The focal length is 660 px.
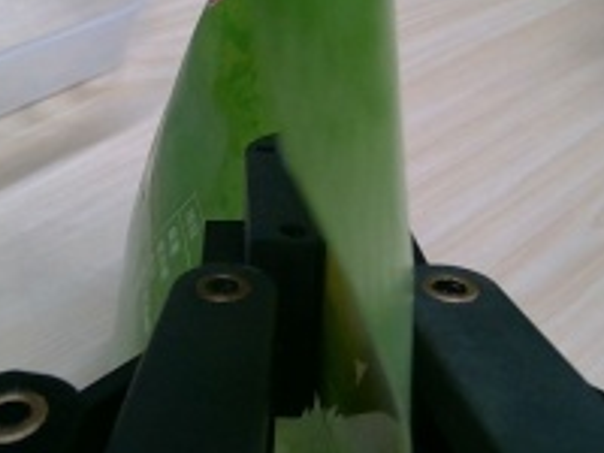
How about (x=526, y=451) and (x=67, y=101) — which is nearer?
(x=526, y=451)

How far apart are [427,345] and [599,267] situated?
32.1 centimetres

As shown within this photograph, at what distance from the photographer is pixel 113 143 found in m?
0.29

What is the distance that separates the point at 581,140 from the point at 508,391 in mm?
373

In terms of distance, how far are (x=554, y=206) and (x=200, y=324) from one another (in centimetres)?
33.1

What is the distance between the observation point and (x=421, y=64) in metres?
0.38

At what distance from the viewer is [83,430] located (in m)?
0.06

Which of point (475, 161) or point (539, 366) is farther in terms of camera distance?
point (475, 161)

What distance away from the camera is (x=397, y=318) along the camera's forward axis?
74 mm

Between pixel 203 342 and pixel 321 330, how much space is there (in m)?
0.02

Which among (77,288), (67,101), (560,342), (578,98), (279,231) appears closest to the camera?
(279,231)

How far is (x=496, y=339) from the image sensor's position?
70mm

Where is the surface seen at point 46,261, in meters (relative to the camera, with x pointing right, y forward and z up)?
(-0.102, 0.256, -0.014)

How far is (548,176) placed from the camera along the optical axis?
0.38 metres

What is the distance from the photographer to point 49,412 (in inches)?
2.41

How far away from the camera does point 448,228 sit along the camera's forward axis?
0.33 meters

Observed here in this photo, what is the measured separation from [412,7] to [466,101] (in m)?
0.07

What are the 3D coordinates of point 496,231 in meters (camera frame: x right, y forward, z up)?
(0.099, 0.344, -0.002)

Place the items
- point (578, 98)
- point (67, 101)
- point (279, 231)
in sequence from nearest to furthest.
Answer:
point (279, 231) < point (67, 101) < point (578, 98)

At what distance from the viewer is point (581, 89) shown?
424 millimetres

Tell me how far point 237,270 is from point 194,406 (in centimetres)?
2.4

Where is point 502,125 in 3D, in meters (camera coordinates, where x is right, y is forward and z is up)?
(0.115, 0.383, 0.059)

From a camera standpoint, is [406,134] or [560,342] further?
[406,134]
